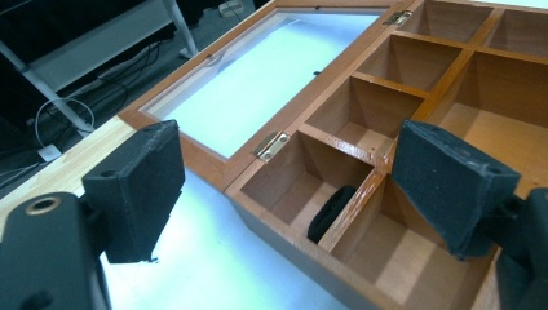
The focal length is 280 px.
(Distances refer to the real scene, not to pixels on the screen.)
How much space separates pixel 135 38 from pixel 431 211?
1.608 meters

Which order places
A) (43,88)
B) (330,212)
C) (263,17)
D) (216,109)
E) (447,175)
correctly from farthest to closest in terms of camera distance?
1. (43,88)
2. (263,17)
3. (216,109)
4. (330,212)
5. (447,175)

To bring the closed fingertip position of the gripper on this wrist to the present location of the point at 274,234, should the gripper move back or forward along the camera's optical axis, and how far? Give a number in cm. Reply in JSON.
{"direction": "forward", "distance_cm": 5.1}

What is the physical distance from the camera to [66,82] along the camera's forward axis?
1.330 meters

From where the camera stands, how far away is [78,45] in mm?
1259

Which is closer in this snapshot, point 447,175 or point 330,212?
point 447,175

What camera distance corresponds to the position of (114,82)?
1.690 metres

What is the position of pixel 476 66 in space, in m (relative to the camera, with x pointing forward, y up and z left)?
(0.207, 0.066, -0.150)

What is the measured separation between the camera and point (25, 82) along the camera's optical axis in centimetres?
130.2

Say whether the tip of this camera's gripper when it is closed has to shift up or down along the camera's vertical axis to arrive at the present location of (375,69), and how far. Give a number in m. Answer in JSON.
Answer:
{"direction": "up", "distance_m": 0.068}

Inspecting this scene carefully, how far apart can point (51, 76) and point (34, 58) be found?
0.091 m

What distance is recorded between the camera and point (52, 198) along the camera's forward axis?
6.6 centimetres

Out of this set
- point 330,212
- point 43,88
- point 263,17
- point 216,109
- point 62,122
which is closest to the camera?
point 330,212

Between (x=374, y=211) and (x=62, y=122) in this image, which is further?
(x=62, y=122)

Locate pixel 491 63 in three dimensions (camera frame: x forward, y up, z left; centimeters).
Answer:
(20.0, 6.6, -15.6)

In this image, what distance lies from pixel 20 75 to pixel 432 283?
173.2 centimetres

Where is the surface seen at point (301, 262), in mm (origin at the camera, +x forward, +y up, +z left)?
(162, -62, -16)

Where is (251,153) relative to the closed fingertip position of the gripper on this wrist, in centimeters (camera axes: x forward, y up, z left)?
(8.3, -0.3, 2.0)

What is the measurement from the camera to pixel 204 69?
32.4cm

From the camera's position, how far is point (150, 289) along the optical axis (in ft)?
0.631

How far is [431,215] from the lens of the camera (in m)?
0.087

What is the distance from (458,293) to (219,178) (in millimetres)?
154

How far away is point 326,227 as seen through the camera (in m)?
0.160

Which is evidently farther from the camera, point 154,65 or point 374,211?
point 154,65

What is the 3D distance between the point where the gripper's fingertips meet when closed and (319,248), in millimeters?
63

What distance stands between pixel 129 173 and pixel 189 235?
15.6 cm

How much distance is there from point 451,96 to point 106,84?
1908mm
